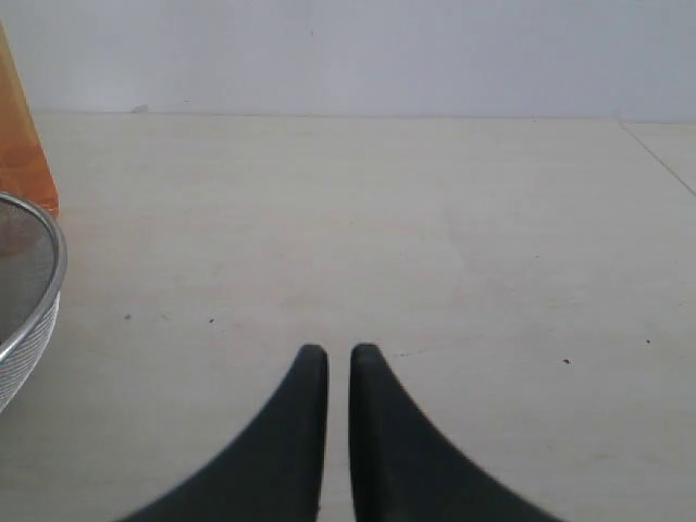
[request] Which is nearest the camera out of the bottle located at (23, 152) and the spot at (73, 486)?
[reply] spot at (73, 486)
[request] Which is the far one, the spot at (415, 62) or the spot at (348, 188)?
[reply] spot at (415, 62)
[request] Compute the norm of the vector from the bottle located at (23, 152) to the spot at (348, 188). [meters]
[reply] 0.271
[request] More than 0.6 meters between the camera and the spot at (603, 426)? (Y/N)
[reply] N
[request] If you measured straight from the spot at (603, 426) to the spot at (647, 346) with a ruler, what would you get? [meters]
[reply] 0.081
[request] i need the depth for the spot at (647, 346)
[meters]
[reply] 0.351
